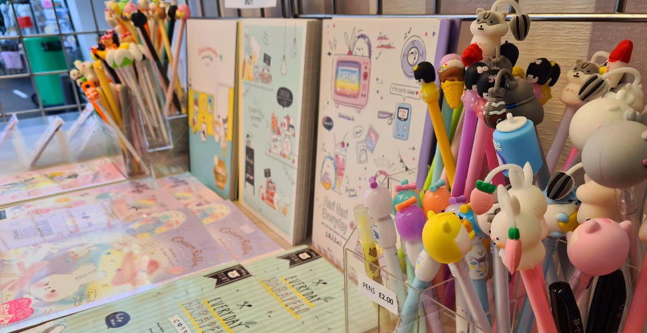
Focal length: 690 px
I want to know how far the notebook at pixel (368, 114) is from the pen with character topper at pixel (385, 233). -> 19.5 cm
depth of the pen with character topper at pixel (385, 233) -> 50.6 cm
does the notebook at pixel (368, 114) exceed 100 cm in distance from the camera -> no
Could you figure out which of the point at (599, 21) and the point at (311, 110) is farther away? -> the point at (311, 110)
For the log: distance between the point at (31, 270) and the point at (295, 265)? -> 29.6 cm
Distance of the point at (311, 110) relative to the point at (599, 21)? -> 35.6 cm
